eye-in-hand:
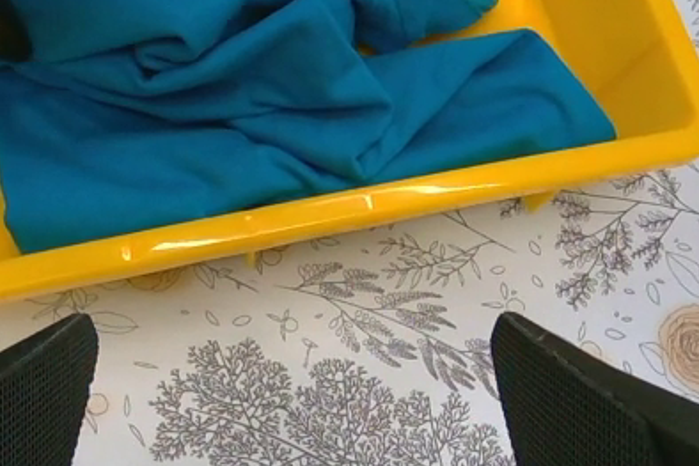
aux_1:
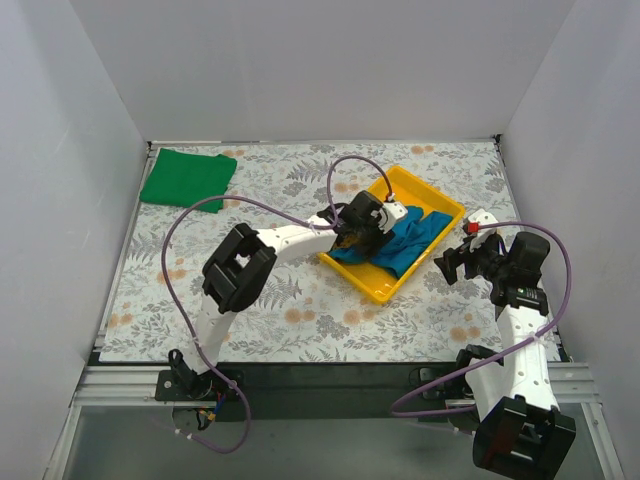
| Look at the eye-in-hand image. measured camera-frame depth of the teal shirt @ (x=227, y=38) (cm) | 24.9 |
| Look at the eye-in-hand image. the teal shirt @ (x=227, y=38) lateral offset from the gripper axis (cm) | left: 2.5 |
